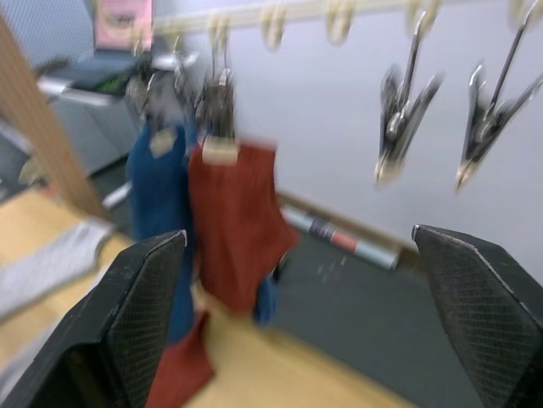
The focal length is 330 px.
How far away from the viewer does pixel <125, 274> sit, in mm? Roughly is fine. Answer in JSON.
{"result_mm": 70}
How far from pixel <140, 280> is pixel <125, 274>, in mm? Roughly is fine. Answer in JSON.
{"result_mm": 3}
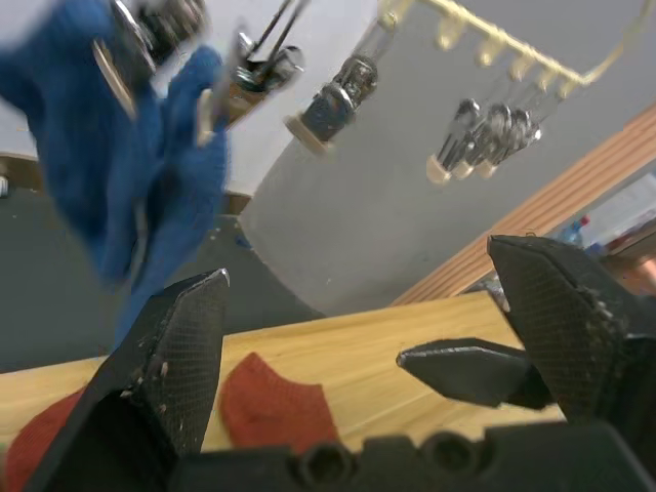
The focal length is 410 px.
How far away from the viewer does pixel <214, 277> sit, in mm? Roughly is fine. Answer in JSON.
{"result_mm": 100}
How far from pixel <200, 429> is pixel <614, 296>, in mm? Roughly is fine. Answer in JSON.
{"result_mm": 78}
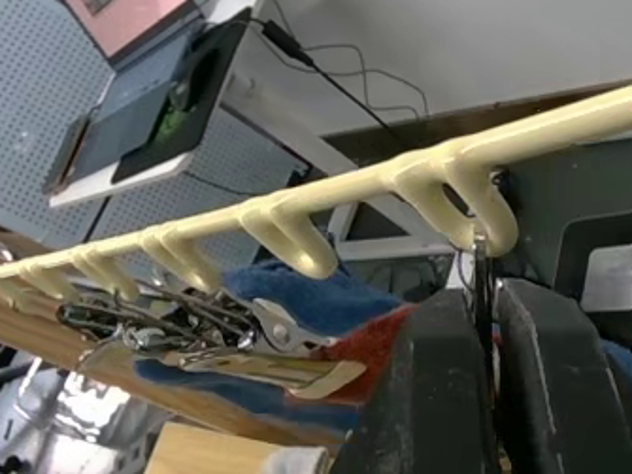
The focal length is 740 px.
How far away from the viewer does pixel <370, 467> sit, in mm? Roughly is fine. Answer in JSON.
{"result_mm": 67}
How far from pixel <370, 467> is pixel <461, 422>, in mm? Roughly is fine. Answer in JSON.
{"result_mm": 9}
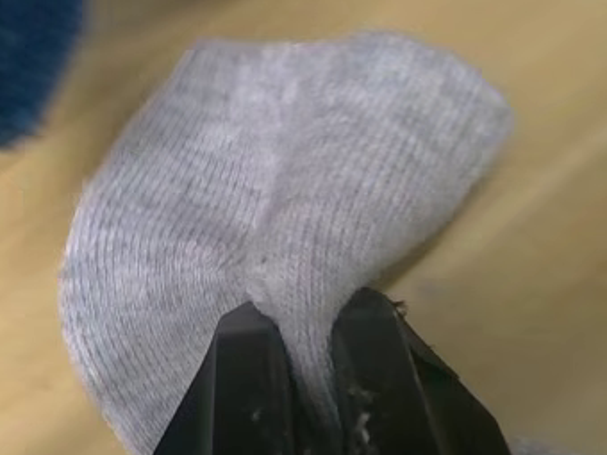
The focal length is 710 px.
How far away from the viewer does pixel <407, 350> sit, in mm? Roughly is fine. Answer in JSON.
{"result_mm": 77}
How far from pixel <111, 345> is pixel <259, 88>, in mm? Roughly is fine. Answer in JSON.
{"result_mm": 55}
